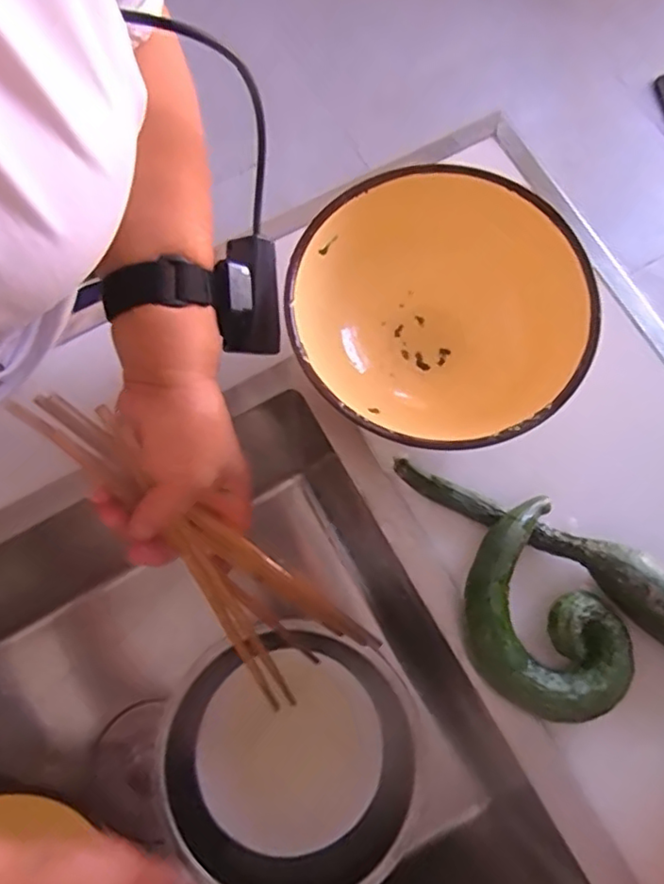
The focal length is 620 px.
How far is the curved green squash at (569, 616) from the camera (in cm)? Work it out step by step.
Endpoints: (490, 527), (604, 714)
Real span ≈ 13.1 cm
Span in the image = √((604 − 490)² + (714 − 527)²) = 219 px
Distance from the camera = focal length × real span / span in the image = 620 × 13.1 / 219 = 37.1 cm
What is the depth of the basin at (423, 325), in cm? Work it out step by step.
Endpoints: (284, 303), (601, 303)
Real span ≈ 20.4 cm
Span in the image = 601 − 284 = 317 px
Distance from the camera = focal length × real span / span in the image = 620 × 20.4 / 317 = 39.9 cm
